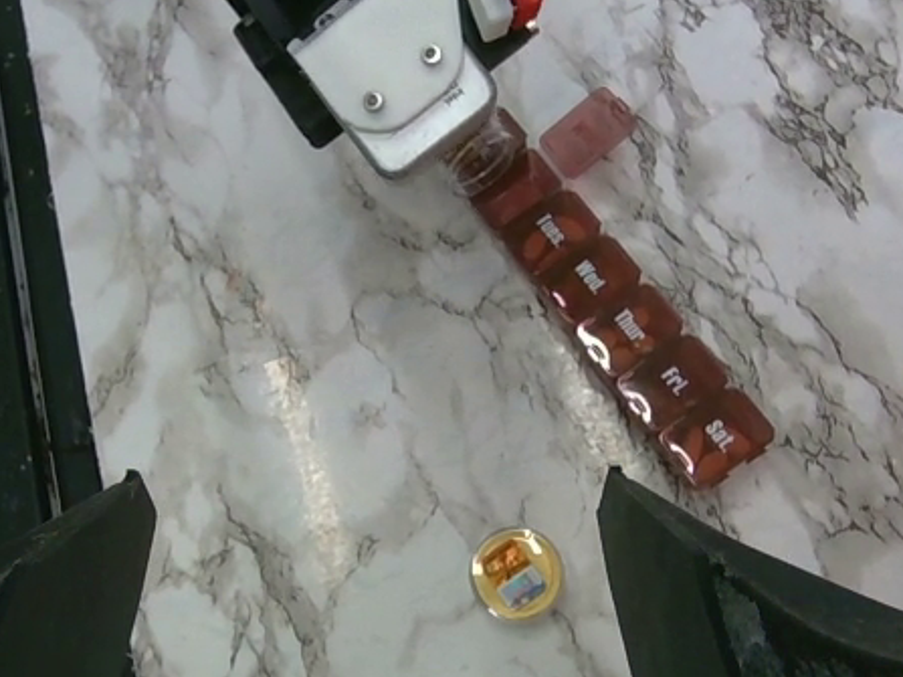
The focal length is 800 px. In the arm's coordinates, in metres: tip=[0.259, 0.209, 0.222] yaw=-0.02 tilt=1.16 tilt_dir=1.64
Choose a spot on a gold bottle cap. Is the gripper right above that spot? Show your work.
Gold bottle cap: at (518, 574)
Spot straight below the gripper: (483, 572)
Gap right in the picture ~ 0.014 m
Gap up in the picture ~ -0.002 m
Picture right, in the arm's axes = (cos(yaw), sin(yaw)) = (cos(-0.02), sin(-0.02)) = (1.000, -0.020)
Picture up, in the arm's axes = (-sin(yaw), cos(yaw)) = (0.020, 1.000)
Move = gap right * picture right + gap up * picture up = 0.014 * (1.000, -0.020) + (-0.002) * (0.020, 1.000) = (0.014, -0.002) m
Goal = tip + move = (0.259, 0.209) + (0.014, -0.002) = (0.273, 0.207) m
Distance to move = sqrt(0.014**2 + (-0.002)**2) = 0.014 m
Lined up (within 0.02 m)? 0.014 < 0.02, so yes
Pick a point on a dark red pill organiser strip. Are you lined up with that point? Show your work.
Dark red pill organiser strip: at (663, 374)
Spot straight below the gripper: (483, 572)
Gap right in the picture ~ 0.078 m
Gap up in the picture ~ 0.077 m
Picture right, in the arm's axes = (cos(yaw), sin(yaw)) = (cos(-0.02), sin(-0.02)) = (1.000, -0.020)
Picture up, in the arm's axes = (-sin(yaw), cos(yaw)) = (0.020, 1.000)
Move = gap right * picture right + gap up * picture up = 0.078 * (1.000, -0.020) + 0.077 * (0.020, 1.000) = (0.080, 0.075) m
Goal = tip + move = (0.259, 0.209) + (0.080, 0.075) = (0.339, 0.284) m
Distance to move = sqrt(0.080**2 + 0.075**2) = 0.110 m
Lined up (within 0.02 m)? 0.110 >= 0.02, so no
